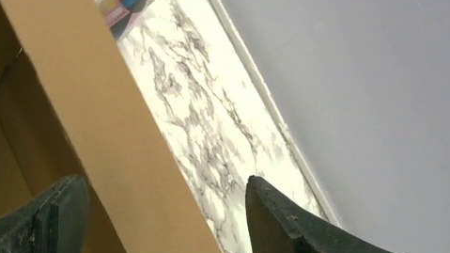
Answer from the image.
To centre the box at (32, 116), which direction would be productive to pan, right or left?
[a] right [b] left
[b]
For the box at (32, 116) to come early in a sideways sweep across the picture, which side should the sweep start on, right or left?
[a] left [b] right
[a]
